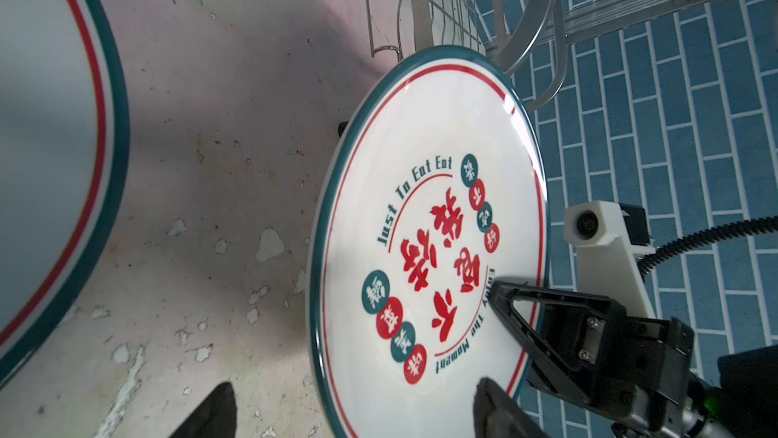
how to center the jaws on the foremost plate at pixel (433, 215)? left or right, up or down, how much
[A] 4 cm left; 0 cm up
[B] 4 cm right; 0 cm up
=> [B]
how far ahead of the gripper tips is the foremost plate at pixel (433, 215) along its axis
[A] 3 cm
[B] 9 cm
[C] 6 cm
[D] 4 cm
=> [B]
